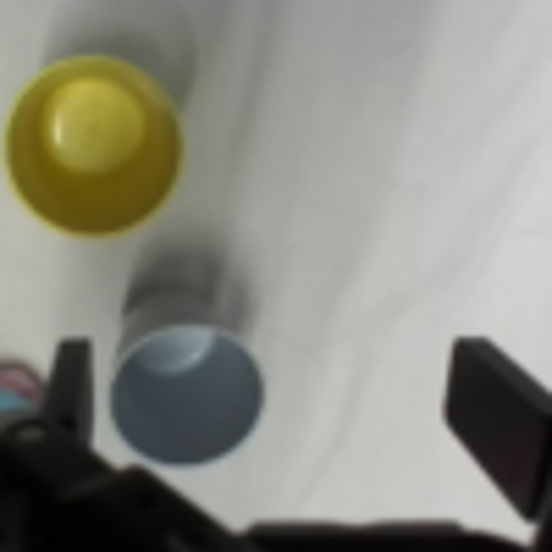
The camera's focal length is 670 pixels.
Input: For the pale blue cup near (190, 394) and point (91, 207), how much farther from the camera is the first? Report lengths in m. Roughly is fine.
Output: 0.05 meters
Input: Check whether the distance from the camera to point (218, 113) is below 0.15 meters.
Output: no
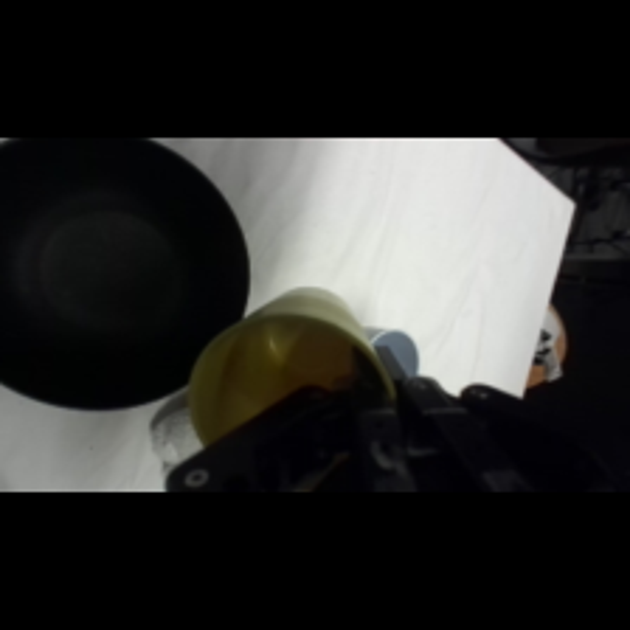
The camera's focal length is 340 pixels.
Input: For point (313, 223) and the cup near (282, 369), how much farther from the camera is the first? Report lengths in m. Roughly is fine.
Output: 0.15 meters
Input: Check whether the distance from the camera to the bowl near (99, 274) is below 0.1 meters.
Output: no
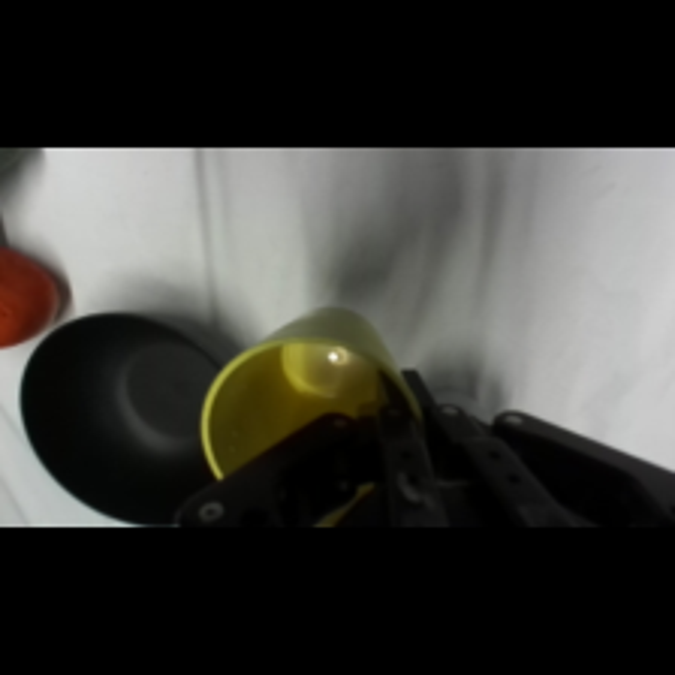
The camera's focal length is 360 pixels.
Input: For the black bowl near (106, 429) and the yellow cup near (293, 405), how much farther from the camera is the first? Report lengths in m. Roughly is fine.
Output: 0.12 meters
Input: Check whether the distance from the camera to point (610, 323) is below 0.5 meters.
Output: yes
